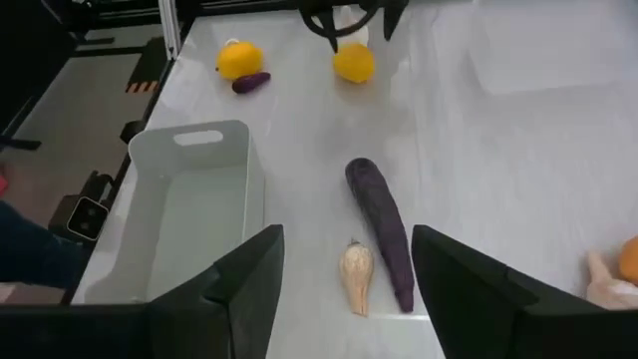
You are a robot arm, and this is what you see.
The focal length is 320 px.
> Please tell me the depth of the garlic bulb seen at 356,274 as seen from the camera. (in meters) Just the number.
0.303
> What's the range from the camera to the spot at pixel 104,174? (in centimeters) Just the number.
43.3
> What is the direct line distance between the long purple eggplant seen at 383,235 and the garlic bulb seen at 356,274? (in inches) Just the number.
1.9
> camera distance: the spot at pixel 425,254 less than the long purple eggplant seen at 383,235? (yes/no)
yes
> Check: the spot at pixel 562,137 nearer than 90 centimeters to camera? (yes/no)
yes
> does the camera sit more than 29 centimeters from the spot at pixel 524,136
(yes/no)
yes
